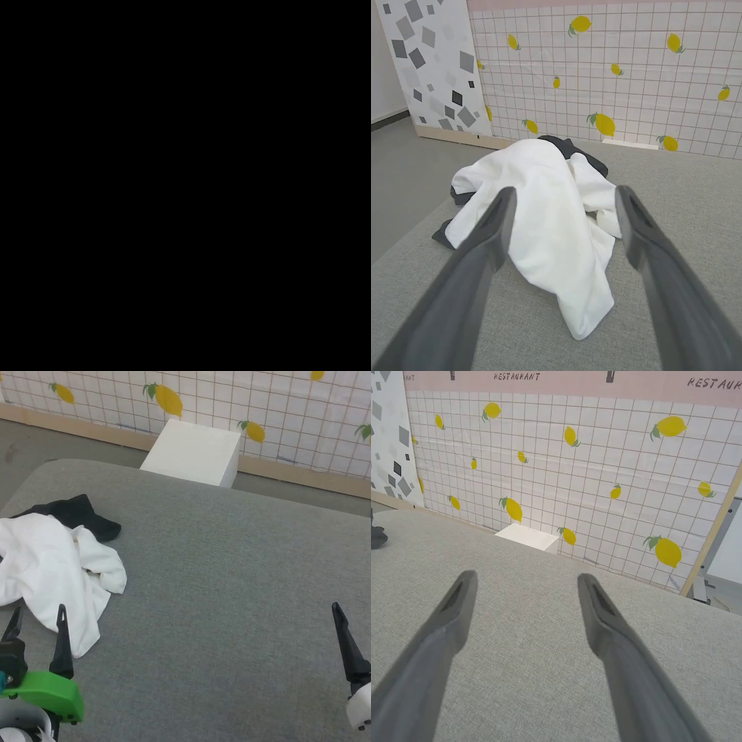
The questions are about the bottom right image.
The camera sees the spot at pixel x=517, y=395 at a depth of 835mm.
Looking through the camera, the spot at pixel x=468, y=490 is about 1102mm away.
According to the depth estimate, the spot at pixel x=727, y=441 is 691mm from the camera.
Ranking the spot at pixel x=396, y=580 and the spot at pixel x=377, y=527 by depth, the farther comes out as the spot at pixel x=377, y=527.
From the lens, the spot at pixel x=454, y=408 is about 943mm away.
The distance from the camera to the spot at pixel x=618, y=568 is 965mm.
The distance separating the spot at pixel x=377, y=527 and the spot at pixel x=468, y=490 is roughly 751mm.
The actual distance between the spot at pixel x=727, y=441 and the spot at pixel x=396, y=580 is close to 812mm.
